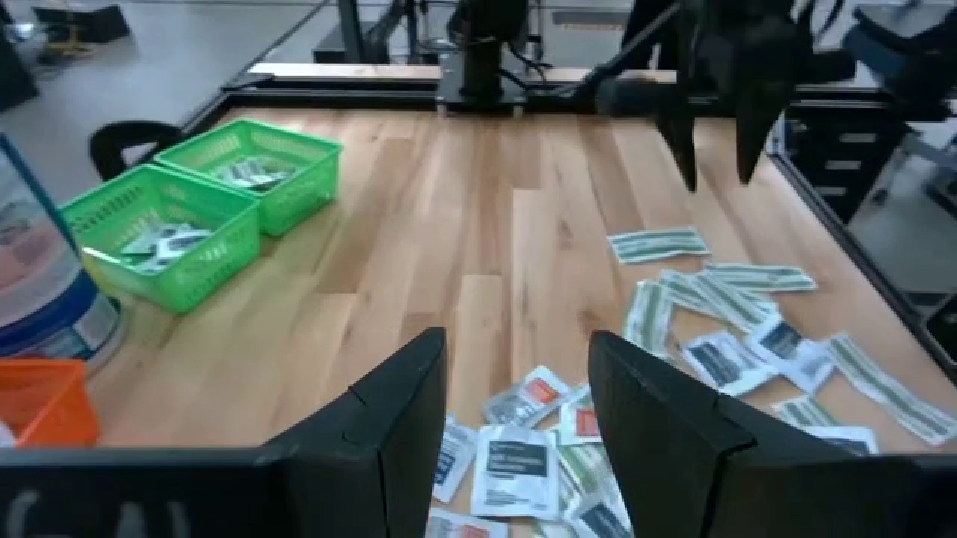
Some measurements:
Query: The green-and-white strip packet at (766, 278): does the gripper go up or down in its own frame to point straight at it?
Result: Down
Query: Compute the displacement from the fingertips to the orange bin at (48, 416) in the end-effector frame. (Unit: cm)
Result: Left 25.1 centimetres, down 11.0 centimetres and forward 12.7 centimetres
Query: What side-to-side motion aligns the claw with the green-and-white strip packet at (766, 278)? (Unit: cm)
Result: Right 24.3 centimetres
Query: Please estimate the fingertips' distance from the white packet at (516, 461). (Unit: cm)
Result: 21.6 centimetres
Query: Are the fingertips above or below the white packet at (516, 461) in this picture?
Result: Above
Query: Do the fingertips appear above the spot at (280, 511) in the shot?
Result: Yes
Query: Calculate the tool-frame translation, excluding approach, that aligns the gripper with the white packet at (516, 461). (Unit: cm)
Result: Right 1.1 centimetres and down 15.7 centimetres
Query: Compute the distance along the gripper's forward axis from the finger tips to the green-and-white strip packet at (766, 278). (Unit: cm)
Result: 30.7 centimetres
